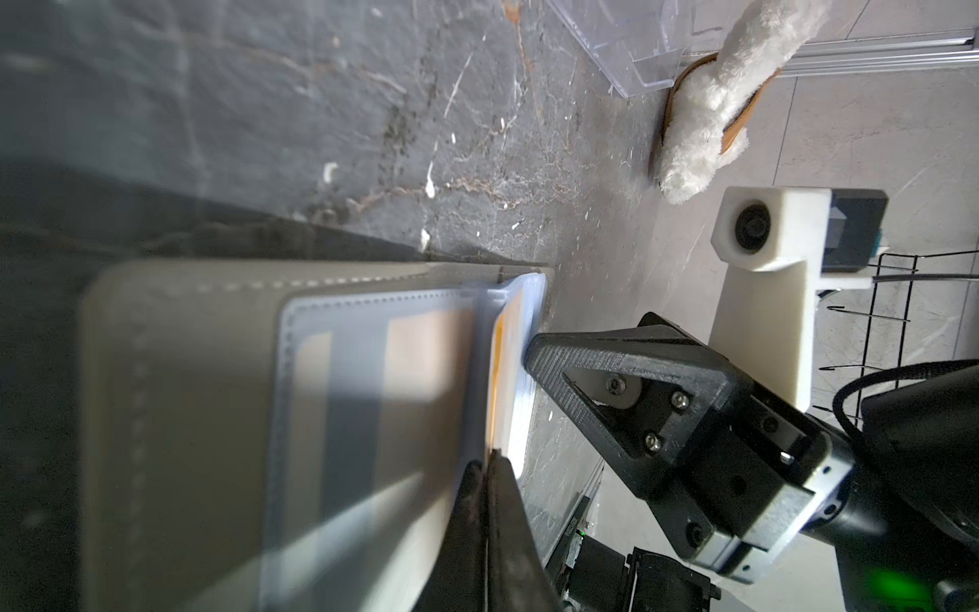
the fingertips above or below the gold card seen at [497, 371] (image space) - below
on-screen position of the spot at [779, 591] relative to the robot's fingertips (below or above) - below
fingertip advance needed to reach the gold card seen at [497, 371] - 3.5 cm
